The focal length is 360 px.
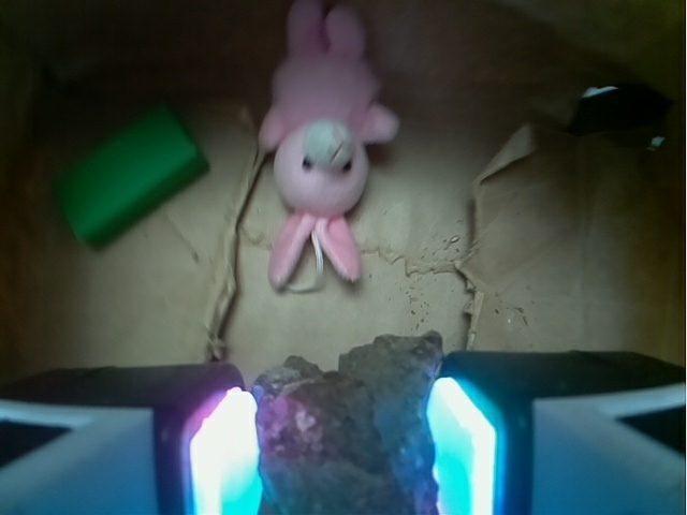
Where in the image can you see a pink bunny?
[320,149]

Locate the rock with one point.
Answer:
(348, 424)

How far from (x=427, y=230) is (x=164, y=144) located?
120 mm

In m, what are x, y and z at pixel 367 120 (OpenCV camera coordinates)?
(0.016, -0.055, 0.138)

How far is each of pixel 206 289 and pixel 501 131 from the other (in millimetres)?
151

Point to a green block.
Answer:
[128, 188]

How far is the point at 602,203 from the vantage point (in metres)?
0.146

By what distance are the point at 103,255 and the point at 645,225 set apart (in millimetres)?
234

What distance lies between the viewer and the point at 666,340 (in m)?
0.127

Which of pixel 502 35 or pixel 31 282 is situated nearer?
pixel 502 35

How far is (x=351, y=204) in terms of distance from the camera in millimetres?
147

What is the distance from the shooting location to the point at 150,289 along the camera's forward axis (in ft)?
0.510

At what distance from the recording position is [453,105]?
0.159 metres

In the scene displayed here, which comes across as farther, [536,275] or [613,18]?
[536,275]

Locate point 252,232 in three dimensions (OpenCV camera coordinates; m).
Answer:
(-0.032, -0.013, 0.158)

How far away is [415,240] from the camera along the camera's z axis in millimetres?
158

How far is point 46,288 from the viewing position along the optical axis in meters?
0.155

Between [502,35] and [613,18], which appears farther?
[502,35]

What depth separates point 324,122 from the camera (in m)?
0.127
